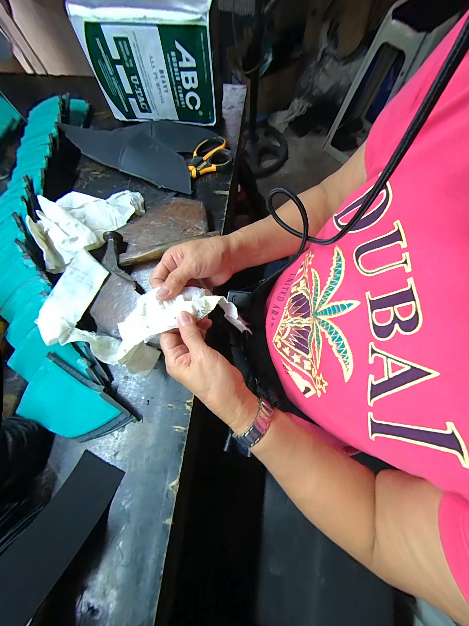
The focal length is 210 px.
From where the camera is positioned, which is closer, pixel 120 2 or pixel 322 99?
pixel 120 2

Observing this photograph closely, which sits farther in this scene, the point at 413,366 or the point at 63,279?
the point at 63,279

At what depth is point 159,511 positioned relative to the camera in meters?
0.264

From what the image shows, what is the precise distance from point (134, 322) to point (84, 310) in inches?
5.76

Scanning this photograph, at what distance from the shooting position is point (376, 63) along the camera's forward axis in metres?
1.031

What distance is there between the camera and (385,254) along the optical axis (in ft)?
0.531

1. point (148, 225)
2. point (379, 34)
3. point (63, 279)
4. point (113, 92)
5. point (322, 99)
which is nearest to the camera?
point (63, 279)

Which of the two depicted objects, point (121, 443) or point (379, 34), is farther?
point (379, 34)

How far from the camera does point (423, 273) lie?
0.453 ft

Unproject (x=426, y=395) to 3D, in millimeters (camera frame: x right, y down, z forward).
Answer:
(117, 50, 127)

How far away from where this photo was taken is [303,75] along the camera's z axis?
1.259 metres

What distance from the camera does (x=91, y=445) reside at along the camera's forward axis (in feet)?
0.952

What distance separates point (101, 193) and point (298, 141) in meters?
1.505

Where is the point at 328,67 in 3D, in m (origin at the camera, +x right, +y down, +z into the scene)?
(0.553, -1.450, 1.227)

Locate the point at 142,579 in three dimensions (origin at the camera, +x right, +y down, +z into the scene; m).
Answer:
(-0.109, 0.315, 0.245)

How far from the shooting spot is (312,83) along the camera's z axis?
1287mm

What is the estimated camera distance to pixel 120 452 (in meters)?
0.285

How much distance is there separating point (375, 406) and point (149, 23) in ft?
2.005

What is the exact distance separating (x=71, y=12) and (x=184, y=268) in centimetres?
49.3

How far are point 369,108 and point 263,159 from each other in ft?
2.220

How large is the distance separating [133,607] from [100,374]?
0.884ft

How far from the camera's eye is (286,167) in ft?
4.475

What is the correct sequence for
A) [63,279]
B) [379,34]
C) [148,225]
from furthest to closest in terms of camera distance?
[379,34] → [148,225] → [63,279]
